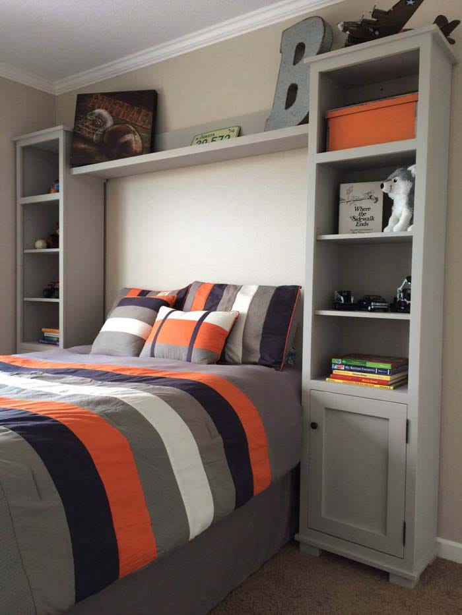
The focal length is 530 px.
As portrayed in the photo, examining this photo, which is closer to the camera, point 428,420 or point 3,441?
point 3,441

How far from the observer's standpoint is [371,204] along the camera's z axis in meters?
2.20

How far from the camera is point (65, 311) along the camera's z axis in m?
3.29

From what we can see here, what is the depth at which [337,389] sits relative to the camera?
6.99 feet

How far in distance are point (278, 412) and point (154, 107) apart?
204cm

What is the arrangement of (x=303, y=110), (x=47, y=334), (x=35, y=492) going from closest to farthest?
(x=35, y=492), (x=303, y=110), (x=47, y=334)

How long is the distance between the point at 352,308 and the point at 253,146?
965 millimetres

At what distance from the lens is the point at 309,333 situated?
220 centimetres

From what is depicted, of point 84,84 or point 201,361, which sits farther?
point 84,84

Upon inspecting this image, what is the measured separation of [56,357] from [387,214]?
1.67m

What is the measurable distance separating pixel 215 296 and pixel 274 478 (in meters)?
1.01

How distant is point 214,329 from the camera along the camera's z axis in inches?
94.1

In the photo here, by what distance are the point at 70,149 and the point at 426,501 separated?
277 cm

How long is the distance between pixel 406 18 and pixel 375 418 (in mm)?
1501

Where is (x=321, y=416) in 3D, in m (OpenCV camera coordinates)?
(0.37, 0.45, 2.17)

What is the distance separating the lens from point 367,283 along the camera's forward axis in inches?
94.6

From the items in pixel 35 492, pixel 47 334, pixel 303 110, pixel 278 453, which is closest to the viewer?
pixel 35 492

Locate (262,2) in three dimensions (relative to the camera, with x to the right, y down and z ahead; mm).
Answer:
(155, -1510, 2611)

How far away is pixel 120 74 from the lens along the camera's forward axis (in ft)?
11.1

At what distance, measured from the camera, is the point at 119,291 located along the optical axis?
11.4ft

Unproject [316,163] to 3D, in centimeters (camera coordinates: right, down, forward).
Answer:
(35, -59, 217)

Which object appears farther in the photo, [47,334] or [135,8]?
[47,334]

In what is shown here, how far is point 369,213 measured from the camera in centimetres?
221
